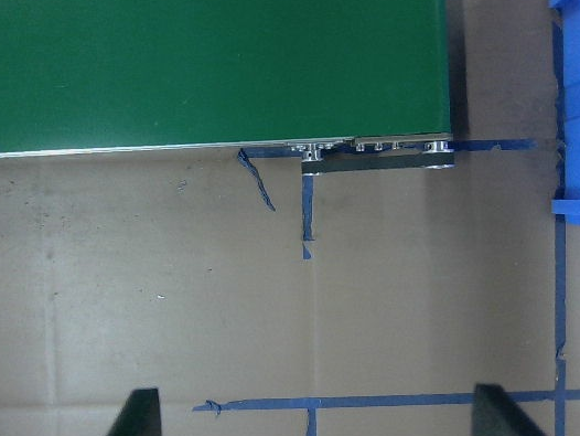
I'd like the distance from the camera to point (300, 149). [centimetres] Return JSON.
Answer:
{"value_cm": 44}
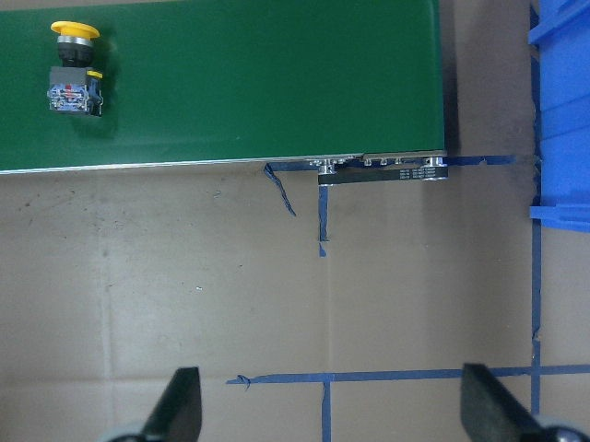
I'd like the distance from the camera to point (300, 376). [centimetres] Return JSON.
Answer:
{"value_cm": 49}
